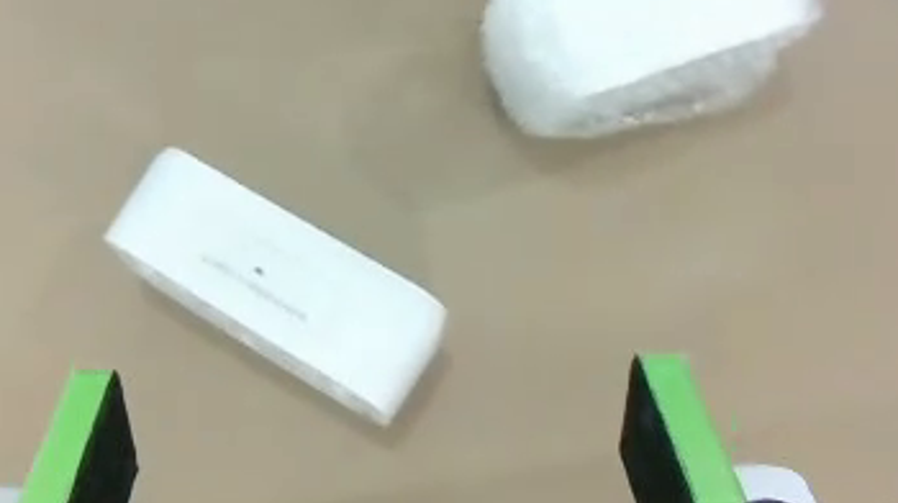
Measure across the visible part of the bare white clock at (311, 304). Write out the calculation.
True span ≈ 13.6 cm
Opposite edges: (126, 197), (423, 370)
Apparent span = √((423 - 126)² + (370 - 197)²) = 344 px
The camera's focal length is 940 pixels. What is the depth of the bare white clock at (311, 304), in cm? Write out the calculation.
Distance = focal length · true span / apparent span = 940 · 13.6 / 344 = 37.2 cm
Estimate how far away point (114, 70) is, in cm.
47.4
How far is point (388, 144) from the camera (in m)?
0.45
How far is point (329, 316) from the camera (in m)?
0.34
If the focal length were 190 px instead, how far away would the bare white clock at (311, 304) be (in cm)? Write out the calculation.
Distance = focal length · true span / apparent span = 190 · 13.6 / 344 = 7.5 cm
